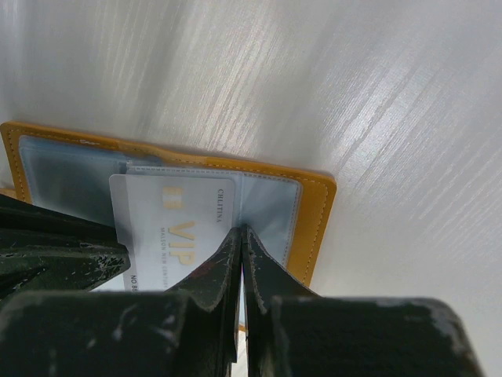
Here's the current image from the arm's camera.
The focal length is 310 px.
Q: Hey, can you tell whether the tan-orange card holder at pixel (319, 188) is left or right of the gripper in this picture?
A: right
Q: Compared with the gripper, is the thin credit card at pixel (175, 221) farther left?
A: Yes.
